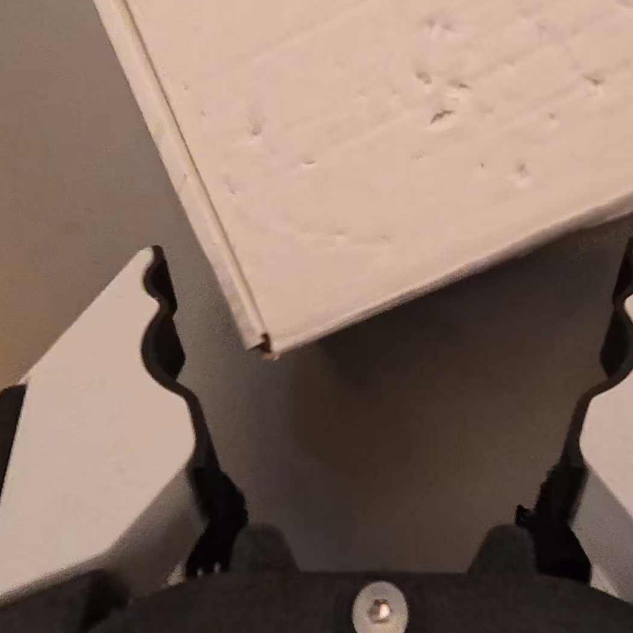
### How long would a straight line from the shut white mailer box at pixel (x=494, y=45) to pixel (x=623, y=243) be? Give it in centimetres.
The distance is about 8.1 cm.

### Report the depth value at the shut white mailer box at pixel (x=494, y=45). Give it in centimetres.
Around 9.8 cm.

### is the camera less than 6 cm away from pixel (x=449, y=29)
True or false?
false

